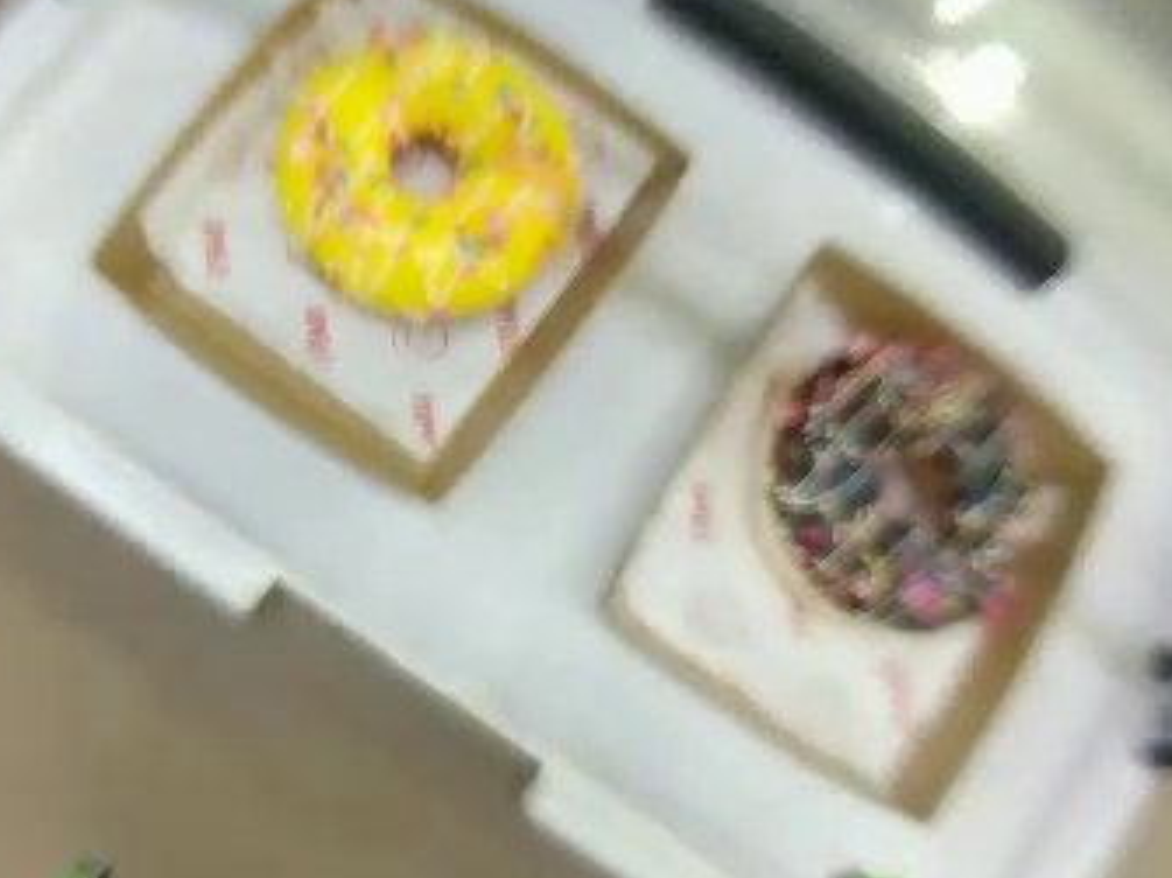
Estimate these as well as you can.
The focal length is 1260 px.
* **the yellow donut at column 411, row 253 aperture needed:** 9.1 cm
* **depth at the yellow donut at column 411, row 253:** 36.0 cm
